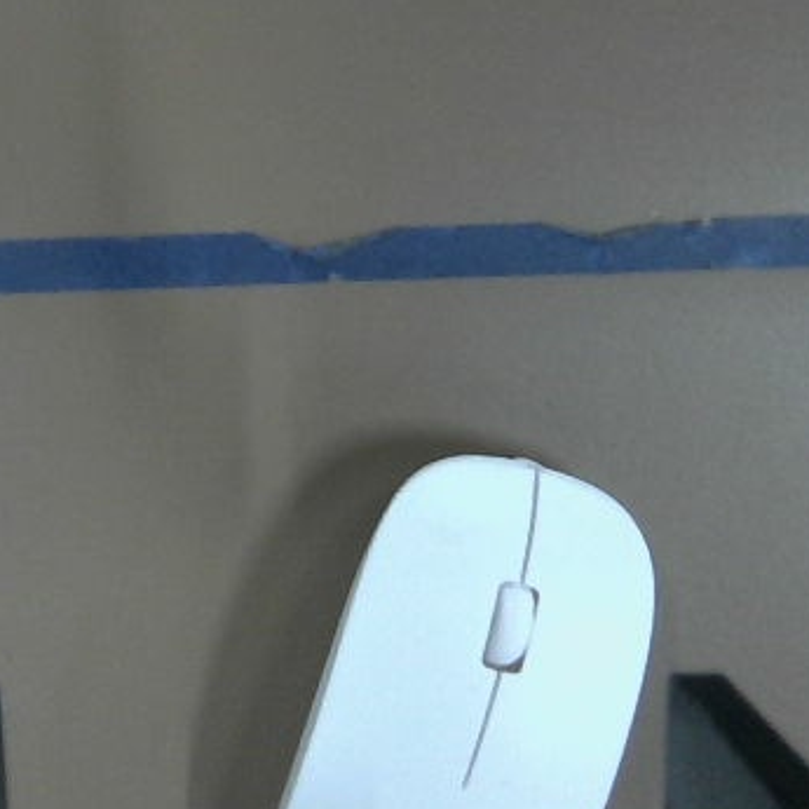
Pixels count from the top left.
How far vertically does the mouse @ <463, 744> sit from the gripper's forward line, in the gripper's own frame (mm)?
22 millimetres down relative to the gripper axis.
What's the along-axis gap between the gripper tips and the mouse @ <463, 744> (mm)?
Approximately 33 millimetres.
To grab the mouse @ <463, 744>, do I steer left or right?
Right, judging by the image.
